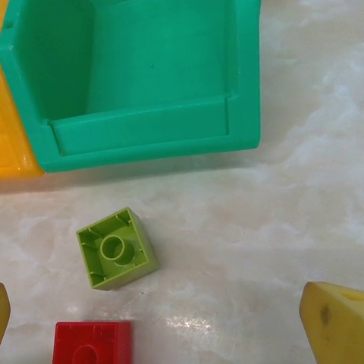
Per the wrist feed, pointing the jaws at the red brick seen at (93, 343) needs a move down.
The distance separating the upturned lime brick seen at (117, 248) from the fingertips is 0.074 metres.
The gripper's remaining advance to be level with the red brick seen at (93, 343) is 0.024 metres.
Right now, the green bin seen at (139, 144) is 0.085 metres from the gripper tips.
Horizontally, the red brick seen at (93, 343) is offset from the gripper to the left.
